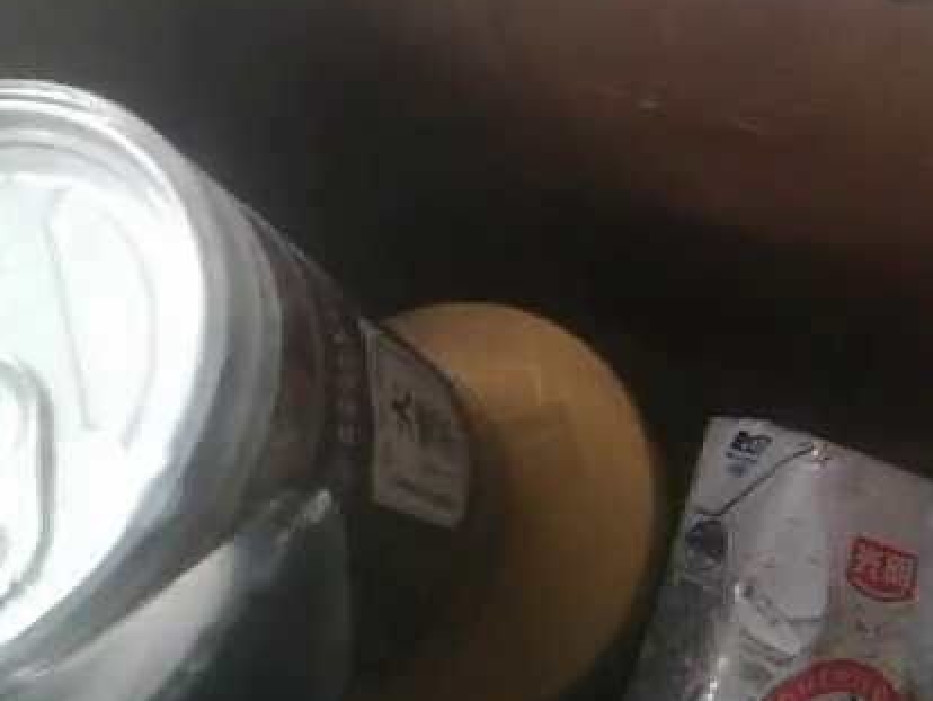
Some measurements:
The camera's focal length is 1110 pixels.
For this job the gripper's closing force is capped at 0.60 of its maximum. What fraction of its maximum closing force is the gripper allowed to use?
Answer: 0.60 of maximum
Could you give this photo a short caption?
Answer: Drink can beside a yellow round object and a printed package
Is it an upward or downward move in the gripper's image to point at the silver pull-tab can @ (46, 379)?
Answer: Up
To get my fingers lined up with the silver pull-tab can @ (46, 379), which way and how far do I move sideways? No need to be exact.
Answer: Left 6 centimeters
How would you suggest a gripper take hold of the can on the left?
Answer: Gently around its sides, without denting it.
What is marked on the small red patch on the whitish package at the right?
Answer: It has two pale Chinese characters, 光明, on a red background.
